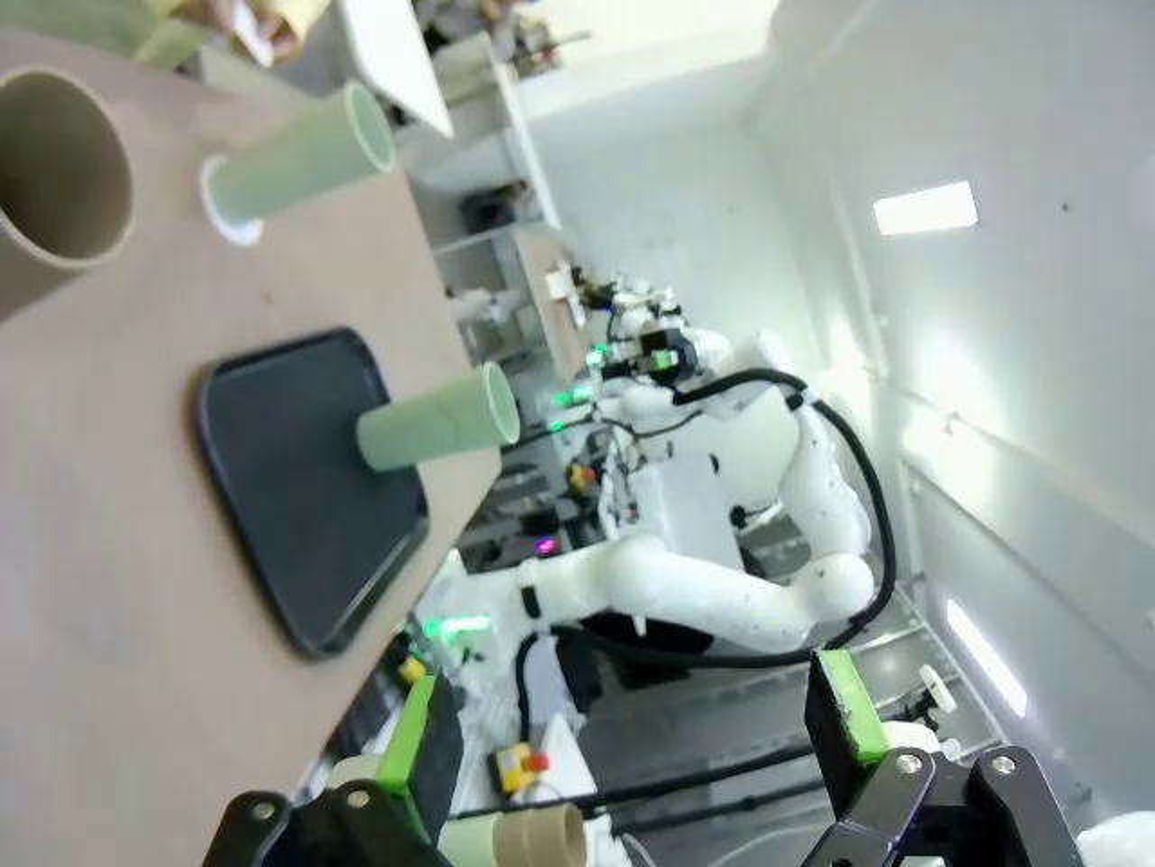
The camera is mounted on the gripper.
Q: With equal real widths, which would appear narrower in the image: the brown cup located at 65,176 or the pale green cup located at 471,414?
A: The pale green cup.
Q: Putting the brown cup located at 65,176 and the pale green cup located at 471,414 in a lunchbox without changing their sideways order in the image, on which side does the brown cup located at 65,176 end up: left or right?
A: Left.
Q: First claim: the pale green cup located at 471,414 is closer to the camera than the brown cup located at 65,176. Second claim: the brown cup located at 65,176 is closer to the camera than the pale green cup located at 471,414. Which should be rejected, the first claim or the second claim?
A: The first claim.
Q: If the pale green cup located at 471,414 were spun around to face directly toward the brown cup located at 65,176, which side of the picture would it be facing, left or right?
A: Left.
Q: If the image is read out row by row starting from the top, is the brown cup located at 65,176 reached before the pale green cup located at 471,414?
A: Yes.
